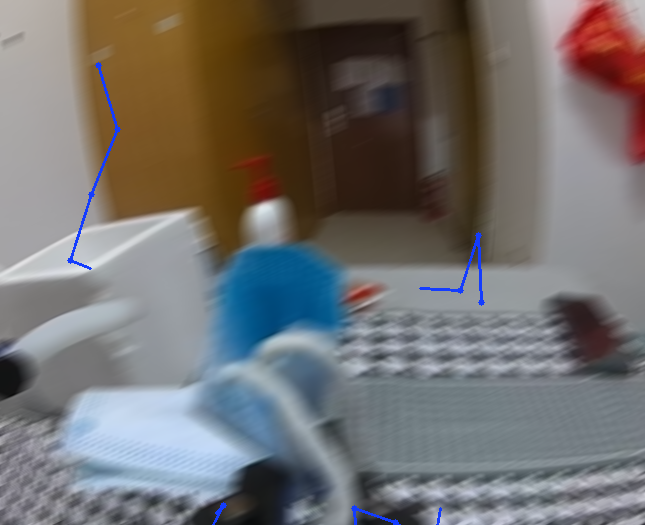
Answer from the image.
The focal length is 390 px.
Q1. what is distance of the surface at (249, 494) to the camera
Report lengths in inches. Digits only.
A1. 3.0

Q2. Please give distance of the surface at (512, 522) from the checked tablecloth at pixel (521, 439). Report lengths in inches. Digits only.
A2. 3.2

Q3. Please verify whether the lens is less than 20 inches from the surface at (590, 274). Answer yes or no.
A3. no

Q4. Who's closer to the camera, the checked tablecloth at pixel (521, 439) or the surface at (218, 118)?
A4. checked tablecloth at pixel (521, 439)

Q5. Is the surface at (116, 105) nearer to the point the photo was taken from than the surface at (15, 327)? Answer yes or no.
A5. no

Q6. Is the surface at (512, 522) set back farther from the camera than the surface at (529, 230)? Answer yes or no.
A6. no

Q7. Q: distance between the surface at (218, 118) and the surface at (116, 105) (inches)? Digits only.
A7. 18.5

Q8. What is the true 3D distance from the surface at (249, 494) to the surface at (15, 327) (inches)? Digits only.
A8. 13.6

